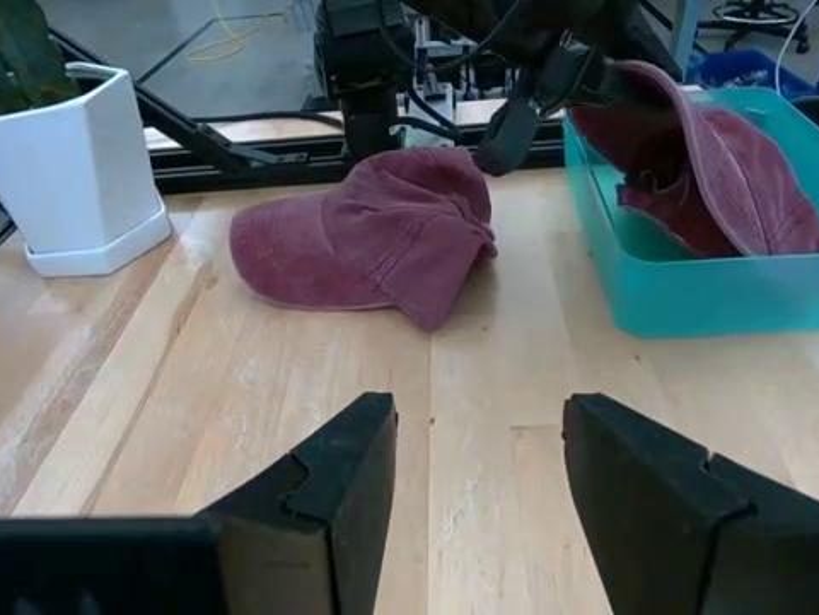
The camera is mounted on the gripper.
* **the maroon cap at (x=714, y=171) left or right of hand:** right
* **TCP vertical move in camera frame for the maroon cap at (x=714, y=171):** up
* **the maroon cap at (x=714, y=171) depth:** 336 mm
